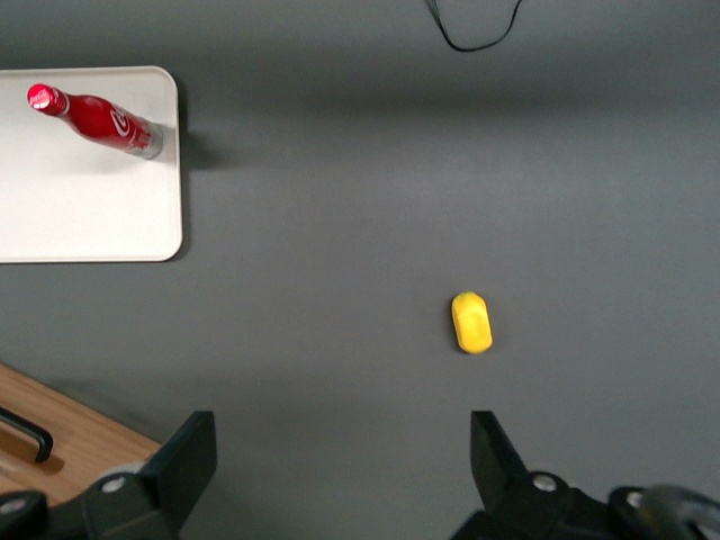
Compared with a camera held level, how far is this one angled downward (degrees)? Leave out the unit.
85

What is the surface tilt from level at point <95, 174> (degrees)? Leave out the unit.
1

